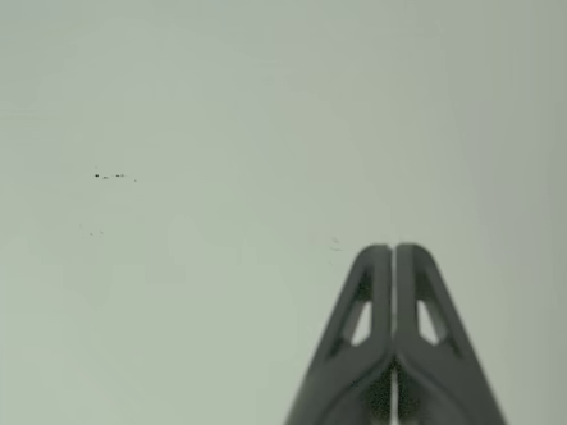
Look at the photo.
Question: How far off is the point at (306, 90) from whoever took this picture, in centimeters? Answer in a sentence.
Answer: The point at (306, 90) is at a depth of 50.4 cm.

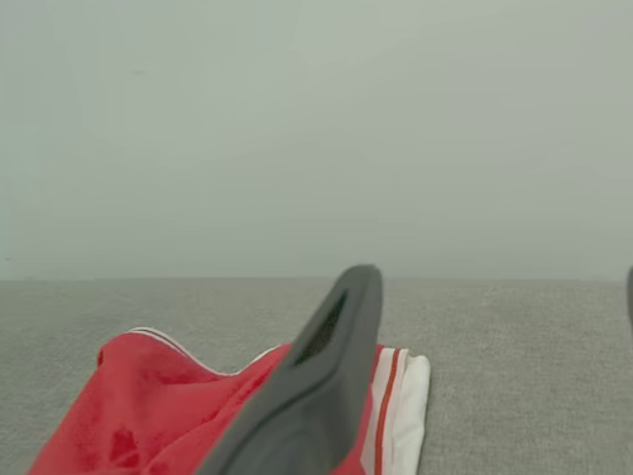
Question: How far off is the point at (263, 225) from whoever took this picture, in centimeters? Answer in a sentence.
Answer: The point at (263, 225) is at a depth of 79.0 cm.

